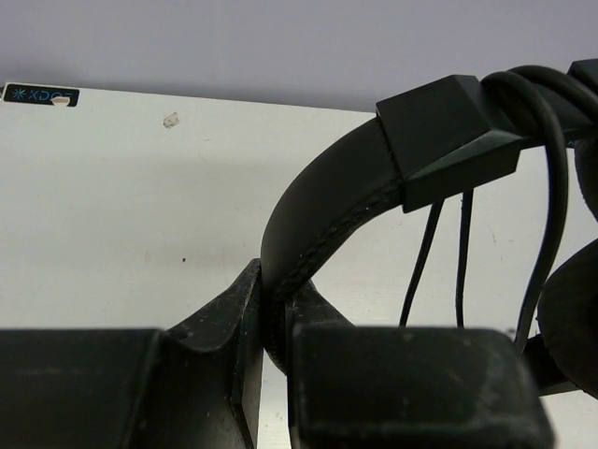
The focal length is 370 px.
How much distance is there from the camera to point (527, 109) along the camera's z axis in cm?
7.9

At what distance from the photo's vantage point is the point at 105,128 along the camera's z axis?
590 mm

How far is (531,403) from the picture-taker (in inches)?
1.21

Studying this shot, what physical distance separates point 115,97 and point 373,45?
425 mm

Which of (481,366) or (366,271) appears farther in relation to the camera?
(366,271)

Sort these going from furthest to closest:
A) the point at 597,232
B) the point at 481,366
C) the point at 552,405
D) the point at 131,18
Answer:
the point at 597,232 → the point at 552,405 → the point at 131,18 → the point at 481,366

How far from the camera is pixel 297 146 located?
62.6 cm

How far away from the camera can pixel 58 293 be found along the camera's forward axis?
1.655ft

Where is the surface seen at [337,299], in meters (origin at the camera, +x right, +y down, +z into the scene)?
(0.069, 0.108, 0.554)

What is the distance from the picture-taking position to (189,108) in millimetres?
622

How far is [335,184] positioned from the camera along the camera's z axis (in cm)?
9.2

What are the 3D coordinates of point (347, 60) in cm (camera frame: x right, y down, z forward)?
(8.5, -25.8, 56.3)

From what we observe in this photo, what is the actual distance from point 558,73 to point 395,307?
0.516m

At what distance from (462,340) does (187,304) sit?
0.525 metres

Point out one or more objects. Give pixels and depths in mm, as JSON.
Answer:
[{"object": "earcup", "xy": [572, 318], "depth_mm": 154}, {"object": "headband", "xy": [322, 220], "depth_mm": 92}]

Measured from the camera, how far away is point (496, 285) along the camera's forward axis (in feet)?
1.950

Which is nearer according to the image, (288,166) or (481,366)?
(481,366)

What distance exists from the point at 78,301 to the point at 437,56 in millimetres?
632
